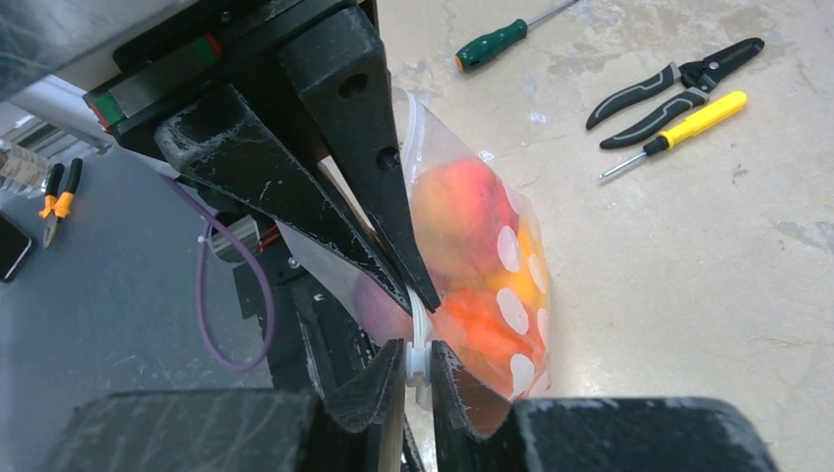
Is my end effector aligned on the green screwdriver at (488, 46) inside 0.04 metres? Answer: Nope
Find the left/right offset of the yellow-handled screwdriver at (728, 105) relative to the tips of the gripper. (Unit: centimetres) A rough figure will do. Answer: Right: 28 centimetres
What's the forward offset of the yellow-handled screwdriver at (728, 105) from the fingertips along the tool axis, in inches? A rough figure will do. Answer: ~11 inches
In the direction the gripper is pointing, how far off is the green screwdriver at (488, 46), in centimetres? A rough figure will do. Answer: ~42 centimetres
